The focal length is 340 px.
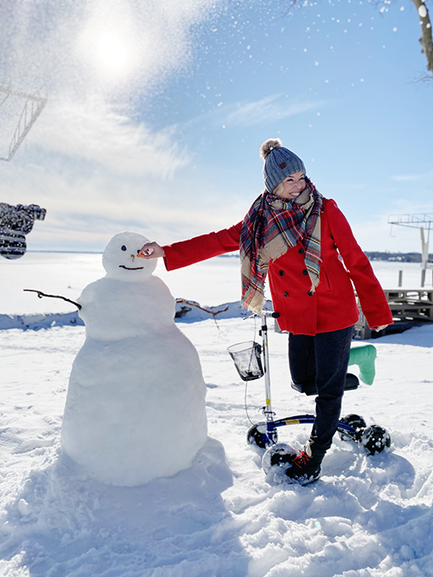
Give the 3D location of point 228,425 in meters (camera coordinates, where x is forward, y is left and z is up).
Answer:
(2.74, -0.10, -1.10)

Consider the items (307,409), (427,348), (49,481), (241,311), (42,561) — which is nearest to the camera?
(42,561)

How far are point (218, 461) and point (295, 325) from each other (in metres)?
0.96

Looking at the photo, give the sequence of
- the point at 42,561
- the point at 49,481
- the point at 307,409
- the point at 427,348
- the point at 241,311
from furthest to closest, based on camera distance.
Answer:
the point at 241,311 > the point at 427,348 > the point at 307,409 > the point at 49,481 > the point at 42,561

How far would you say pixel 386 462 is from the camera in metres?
2.10

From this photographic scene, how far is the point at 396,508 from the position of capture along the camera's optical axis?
1716 mm

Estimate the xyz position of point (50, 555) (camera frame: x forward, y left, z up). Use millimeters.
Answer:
(1461, 706, -1137)

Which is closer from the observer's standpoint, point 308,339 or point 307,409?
point 308,339

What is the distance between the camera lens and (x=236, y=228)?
2.07 meters

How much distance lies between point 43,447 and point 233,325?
546 centimetres

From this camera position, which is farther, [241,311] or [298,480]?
[241,311]

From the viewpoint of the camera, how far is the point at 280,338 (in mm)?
6234

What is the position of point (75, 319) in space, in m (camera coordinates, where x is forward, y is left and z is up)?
(7.36, 3.03, -0.66)

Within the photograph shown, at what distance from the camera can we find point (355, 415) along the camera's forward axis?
2.40 m

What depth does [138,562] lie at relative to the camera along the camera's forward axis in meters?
1.42

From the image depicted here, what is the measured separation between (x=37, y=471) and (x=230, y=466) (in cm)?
110

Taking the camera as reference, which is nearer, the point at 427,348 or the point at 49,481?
the point at 49,481

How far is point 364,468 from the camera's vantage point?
2.04 meters

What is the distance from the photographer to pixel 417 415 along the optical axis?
2850 millimetres

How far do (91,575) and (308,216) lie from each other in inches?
73.5

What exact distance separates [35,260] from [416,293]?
3499 centimetres

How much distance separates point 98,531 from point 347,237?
1869 mm

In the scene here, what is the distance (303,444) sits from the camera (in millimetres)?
2371
